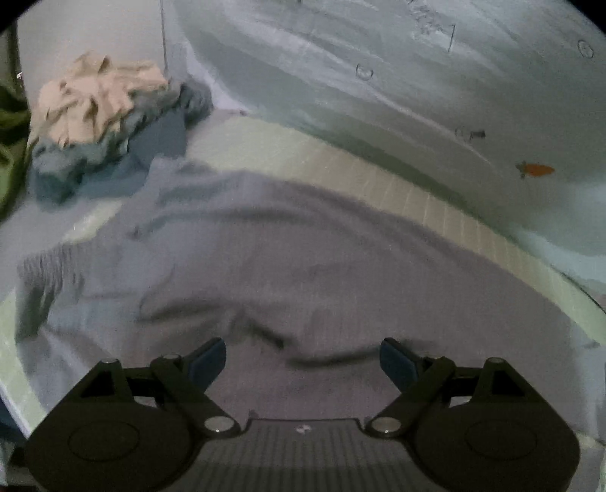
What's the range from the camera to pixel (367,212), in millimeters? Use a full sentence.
The camera sees pixel (367,212) at a depth of 407 mm.

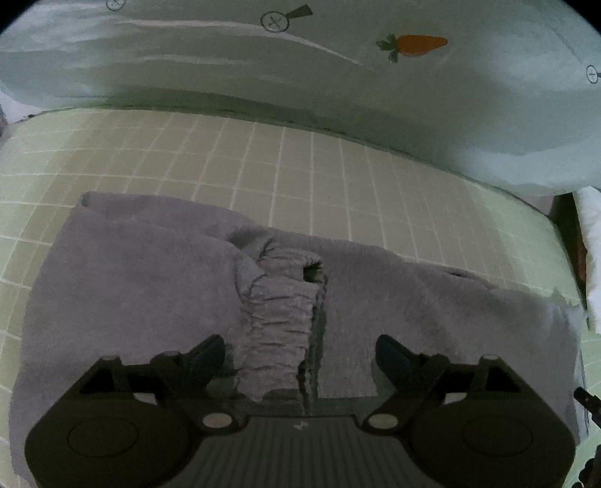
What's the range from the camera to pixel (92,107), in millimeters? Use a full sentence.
The camera sees pixel (92,107) at a depth of 284 mm.

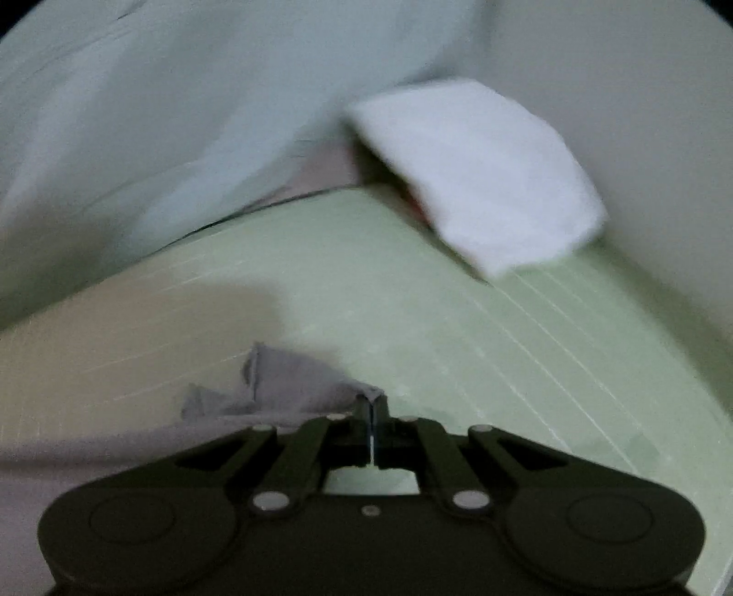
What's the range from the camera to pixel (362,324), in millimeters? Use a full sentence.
The camera sees pixel (362,324) at a depth of 291 mm.

